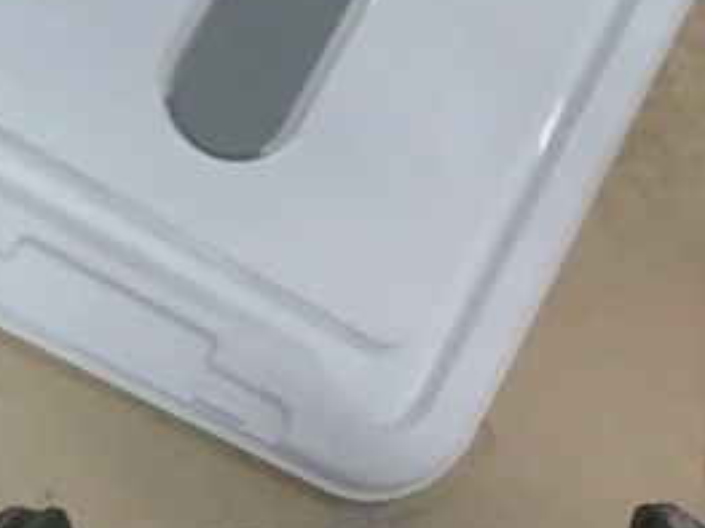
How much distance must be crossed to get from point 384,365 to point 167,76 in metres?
0.095

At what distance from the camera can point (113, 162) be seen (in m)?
0.283

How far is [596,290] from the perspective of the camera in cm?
35.0

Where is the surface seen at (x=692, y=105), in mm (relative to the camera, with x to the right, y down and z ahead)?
(107, -49, 360)

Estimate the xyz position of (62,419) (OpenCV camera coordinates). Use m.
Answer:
(-0.073, 0.040, 0.296)

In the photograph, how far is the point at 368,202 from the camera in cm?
30.8

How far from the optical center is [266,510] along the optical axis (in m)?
0.316

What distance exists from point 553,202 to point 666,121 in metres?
0.056

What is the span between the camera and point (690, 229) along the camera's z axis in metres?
0.362

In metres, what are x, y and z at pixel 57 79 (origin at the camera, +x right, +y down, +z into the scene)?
(-0.069, -0.043, 0.278)

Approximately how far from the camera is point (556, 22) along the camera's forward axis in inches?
12.84

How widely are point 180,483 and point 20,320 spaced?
0.204 feet

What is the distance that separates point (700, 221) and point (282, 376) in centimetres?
14.9

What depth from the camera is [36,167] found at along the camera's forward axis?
0.910ft

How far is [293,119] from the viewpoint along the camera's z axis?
0.299 metres

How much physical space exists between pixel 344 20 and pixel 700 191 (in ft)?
0.437

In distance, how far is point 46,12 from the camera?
277mm

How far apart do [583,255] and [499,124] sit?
5.4 centimetres
